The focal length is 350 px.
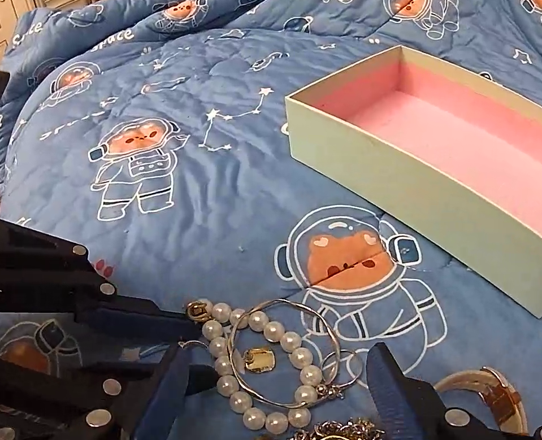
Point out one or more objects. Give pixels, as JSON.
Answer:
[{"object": "thin bangle", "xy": [322, 328]}, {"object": "pearl bracelet", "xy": [260, 367]}]

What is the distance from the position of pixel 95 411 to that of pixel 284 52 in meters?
0.408

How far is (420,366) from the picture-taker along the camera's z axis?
5.35 inches

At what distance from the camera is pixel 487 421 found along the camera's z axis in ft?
0.371

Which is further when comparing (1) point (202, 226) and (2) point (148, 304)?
(1) point (202, 226)

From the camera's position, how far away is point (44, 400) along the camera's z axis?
0.080 m

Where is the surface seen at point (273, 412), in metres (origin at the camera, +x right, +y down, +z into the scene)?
(0.001, 0.079, 0.128)

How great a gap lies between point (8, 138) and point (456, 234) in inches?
23.16

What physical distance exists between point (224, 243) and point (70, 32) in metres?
0.461

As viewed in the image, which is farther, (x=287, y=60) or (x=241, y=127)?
(x=287, y=60)

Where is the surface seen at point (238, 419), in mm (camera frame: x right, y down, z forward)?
(-14, 82, 127)

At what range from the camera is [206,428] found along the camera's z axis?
124 millimetres

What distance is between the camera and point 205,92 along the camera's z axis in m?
0.325

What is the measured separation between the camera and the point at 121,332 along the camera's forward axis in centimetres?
13.8

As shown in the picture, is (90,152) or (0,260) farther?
(90,152)

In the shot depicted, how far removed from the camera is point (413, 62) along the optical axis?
27.1 centimetres

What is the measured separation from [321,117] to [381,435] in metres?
0.169

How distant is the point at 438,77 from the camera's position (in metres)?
0.261
